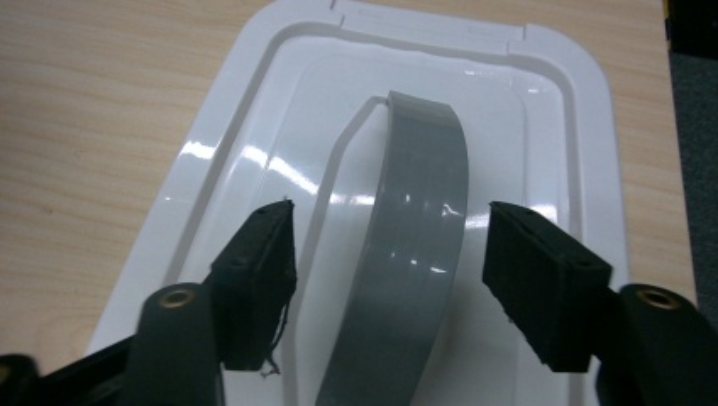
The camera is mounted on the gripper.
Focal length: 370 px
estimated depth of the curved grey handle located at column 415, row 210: 99 millimeters
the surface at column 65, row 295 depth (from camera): 136 millimeters
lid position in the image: column 254, row 127
